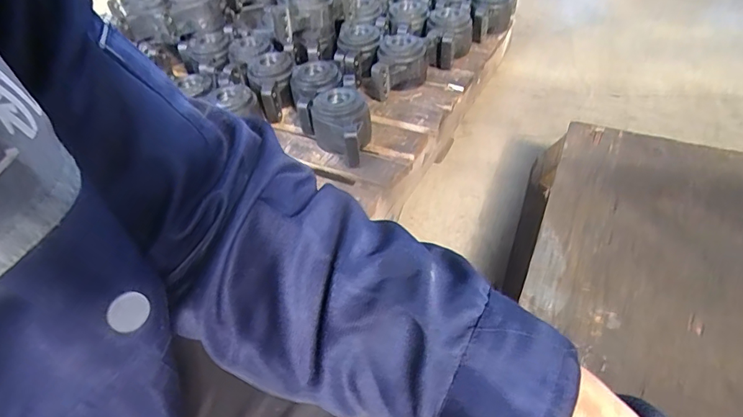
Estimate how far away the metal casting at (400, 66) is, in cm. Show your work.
Endpoints: (386, 35), (385, 99)
Actual size ≈ 15.1 cm
Size in the image = √((386 - 385)² + (99 - 35)²) = 64 px
Focal length ≈ 480 px
Depth = focal length · actual size / size in the image = 480 · 15.1 / 64 = 113.2 cm
